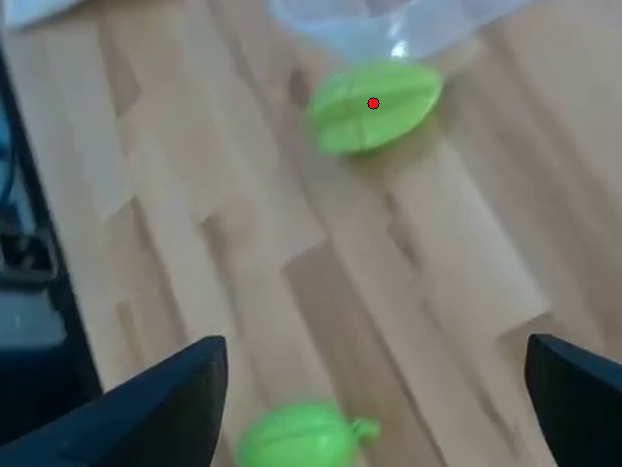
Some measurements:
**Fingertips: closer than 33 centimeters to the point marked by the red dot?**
Yep

